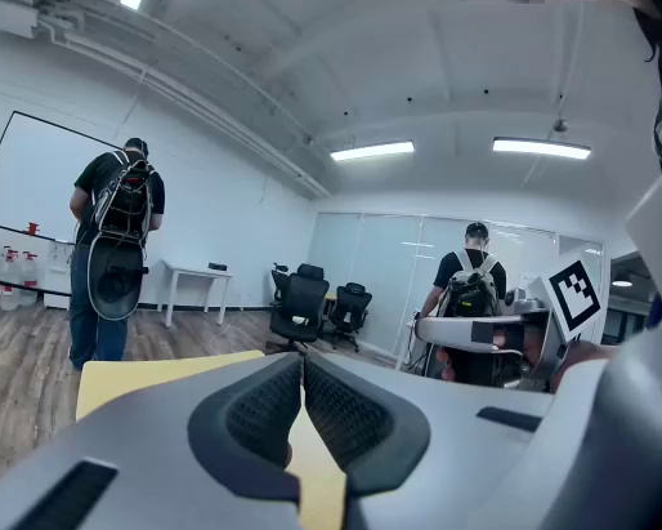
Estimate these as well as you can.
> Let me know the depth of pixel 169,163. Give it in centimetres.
197.2 centimetres or so.
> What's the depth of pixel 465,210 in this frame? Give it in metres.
Somewhere near 3.130 metres.
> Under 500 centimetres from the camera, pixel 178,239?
Yes
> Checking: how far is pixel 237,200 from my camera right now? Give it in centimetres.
The camera is 305.7 centimetres from pixel 237,200.
